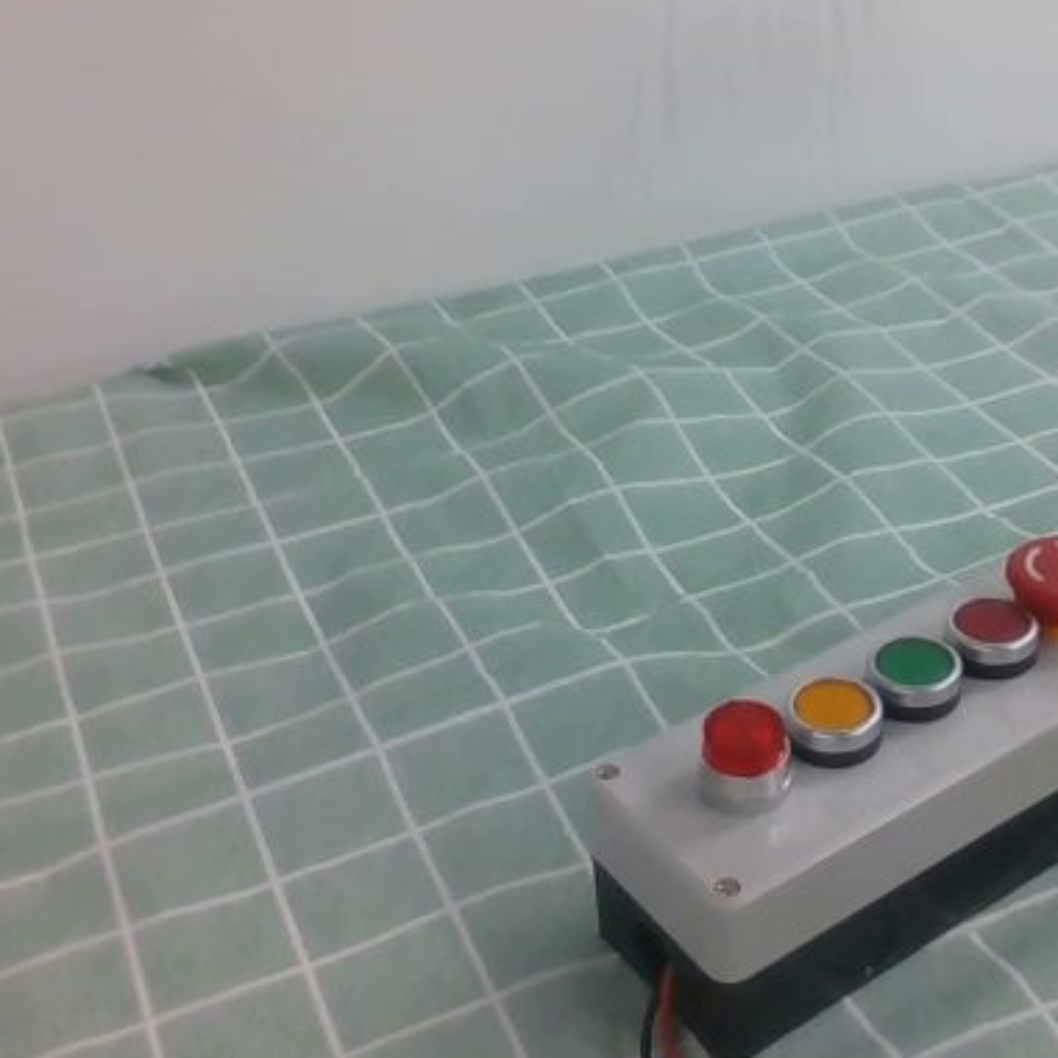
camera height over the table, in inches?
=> 16
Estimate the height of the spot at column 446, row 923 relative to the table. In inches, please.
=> 0
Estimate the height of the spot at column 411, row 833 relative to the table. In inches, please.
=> 0
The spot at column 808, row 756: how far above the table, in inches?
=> 3
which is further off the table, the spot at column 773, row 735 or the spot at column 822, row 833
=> spot at column 773, row 735
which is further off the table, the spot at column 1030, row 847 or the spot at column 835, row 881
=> spot at column 835, row 881
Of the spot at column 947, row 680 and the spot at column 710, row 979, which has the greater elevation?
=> spot at column 947, row 680
